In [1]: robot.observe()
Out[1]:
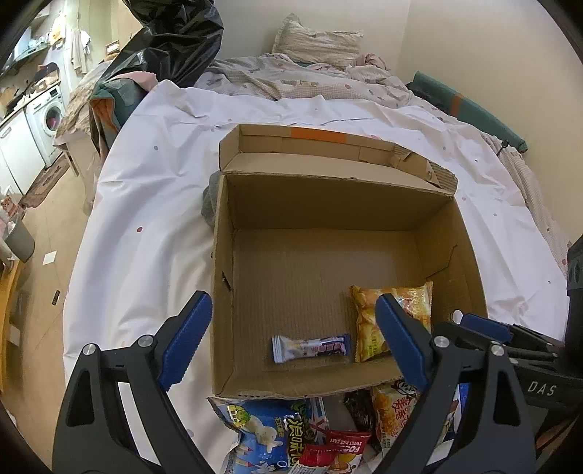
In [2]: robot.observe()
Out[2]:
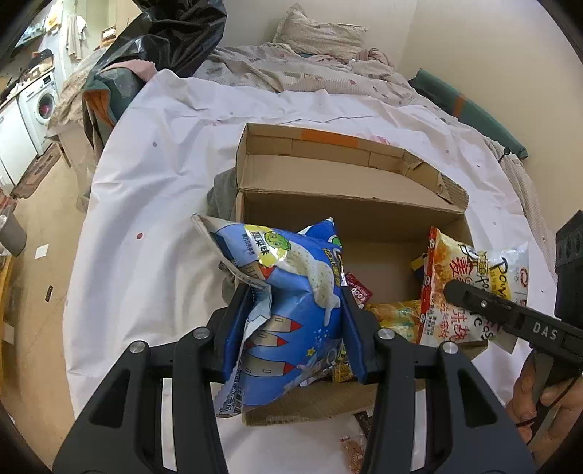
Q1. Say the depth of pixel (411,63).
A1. Seen from the camera, pixel (411,63) lies at a depth of 1159 millimeters.

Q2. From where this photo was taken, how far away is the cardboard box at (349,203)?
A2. The range from the camera to the cardboard box at (349,203) is 203 millimeters.

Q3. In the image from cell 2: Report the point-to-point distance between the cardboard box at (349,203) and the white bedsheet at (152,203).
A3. The distance separating the cardboard box at (349,203) and the white bedsheet at (152,203) is roughly 280 millimeters.

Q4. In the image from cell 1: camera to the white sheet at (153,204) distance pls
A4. The estimated depth of the white sheet at (153,204) from the camera is 311 millimeters.

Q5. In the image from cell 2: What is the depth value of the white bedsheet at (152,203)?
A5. Seen from the camera, the white bedsheet at (152,203) lies at a depth of 292 millimeters.

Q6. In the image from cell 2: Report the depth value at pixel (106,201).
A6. Pixel (106,201) has a depth from the camera of 234 millimeters.

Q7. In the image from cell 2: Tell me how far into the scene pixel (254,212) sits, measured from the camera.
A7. The depth of pixel (254,212) is 202 millimeters.

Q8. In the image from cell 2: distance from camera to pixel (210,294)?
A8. The range from the camera to pixel (210,294) is 250 millimeters.

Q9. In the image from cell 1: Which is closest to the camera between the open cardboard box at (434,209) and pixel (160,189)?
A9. Between the open cardboard box at (434,209) and pixel (160,189), the one that comes first in depth is the open cardboard box at (434,209).

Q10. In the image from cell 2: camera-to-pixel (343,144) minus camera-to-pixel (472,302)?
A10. The extra depth of pixel (343,144) over pixel (472,302) is 220 millimeters.

